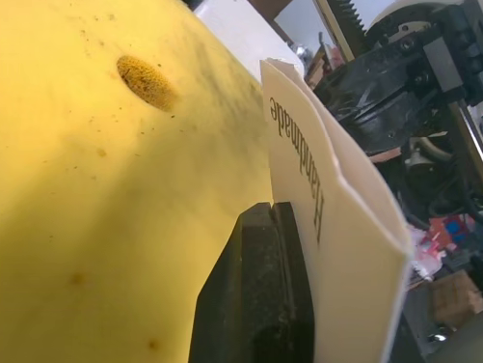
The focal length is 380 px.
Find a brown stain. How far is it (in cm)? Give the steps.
Location: (144, 79)
Opposite edges: (121, 56), (171, 106)
Size in the image = √((171 − 121)² + (106 − 56)²) = 71 px
Real size ≈ 4.0 cm
Depth = focal length × real size / size in the image = 380 × 4.0 / 71 = 21.4 cm
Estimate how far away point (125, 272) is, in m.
0.148
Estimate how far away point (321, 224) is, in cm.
6.0
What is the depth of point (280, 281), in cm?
6.3
